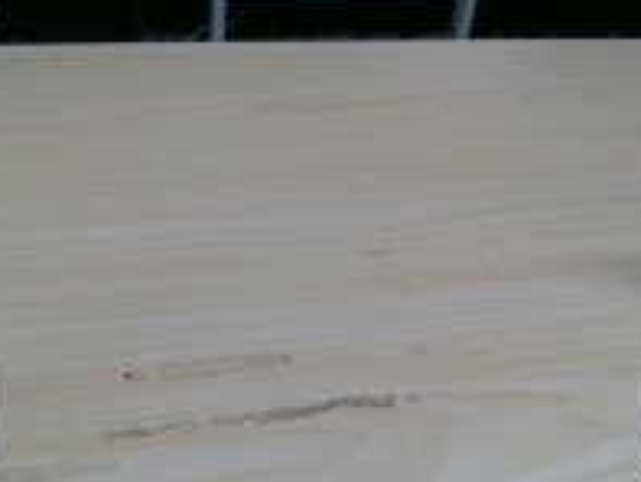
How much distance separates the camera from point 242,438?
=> About 0.215 metres from the camera.
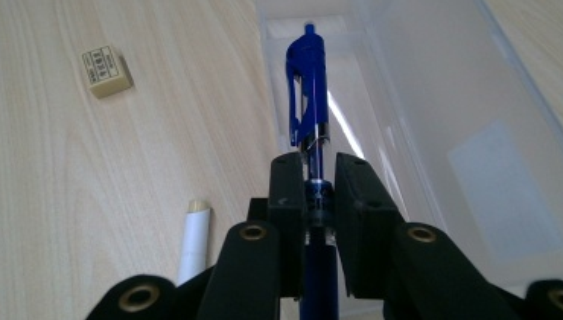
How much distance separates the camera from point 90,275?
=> About 0.170 metres from the camera.
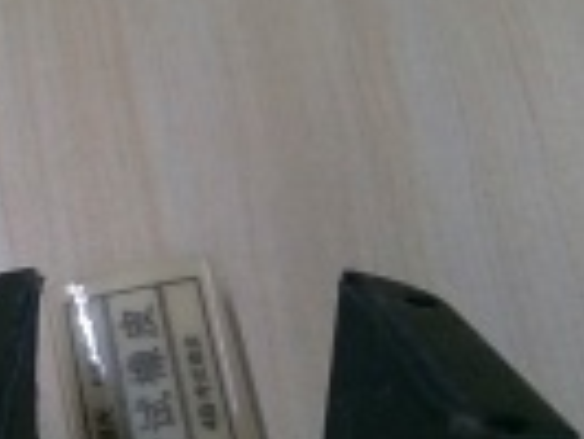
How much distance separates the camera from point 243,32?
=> About 0.154 metres from the camera.
